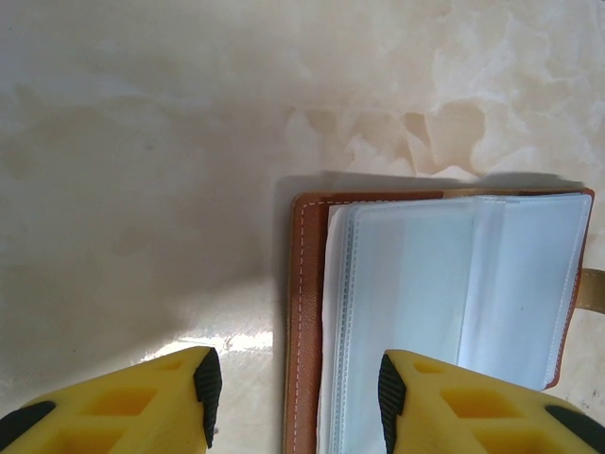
1. Is the spot at pixel <136, 43> more than 2 inches from where the picture was taken? Reply YES or NO.
YES
2. How far back from the lens is the spot at pixel <317, 410>? [inches]
Roughly 4.8 inches.
3. Quick one: depth of the spot at pixel <532, 316>? [inches]
I'd estimate 6.5 inches.
4. how about the spot at pixel <406, 90>, is it farther than 7.6 inches from the camera
Reply YES or NO.
NO
5. what's the real distance the spot at pixel <532, 316> to the spot at pixel <39, 223>
[inches]
Somewhere around 7.4 inches.
6. Distance, the spot at pixel <335, 190> to the spot at pixel <78, 28>? [inches]
3.1 inches
